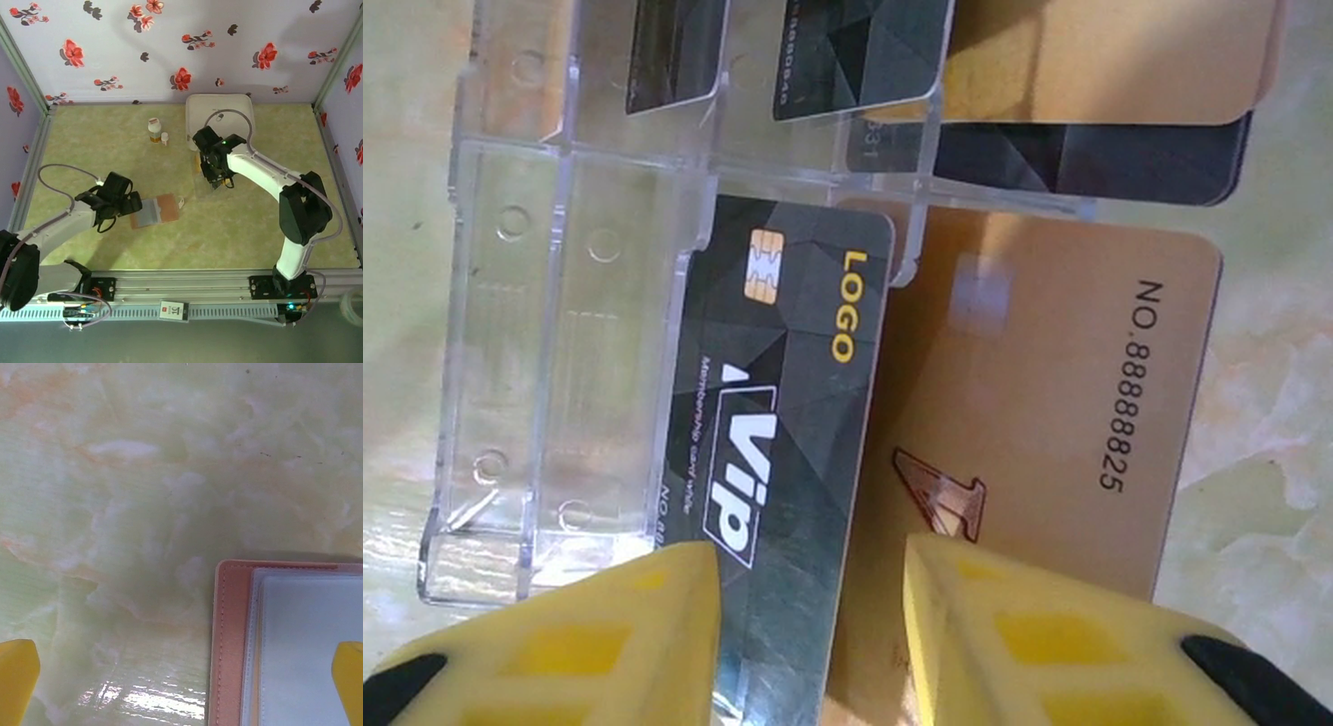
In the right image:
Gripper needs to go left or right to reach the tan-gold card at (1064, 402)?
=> Right.
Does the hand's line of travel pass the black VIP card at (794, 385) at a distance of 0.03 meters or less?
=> Yes.
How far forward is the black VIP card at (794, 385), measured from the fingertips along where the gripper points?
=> The black VIP card at (794, 385): 19 millimeters.
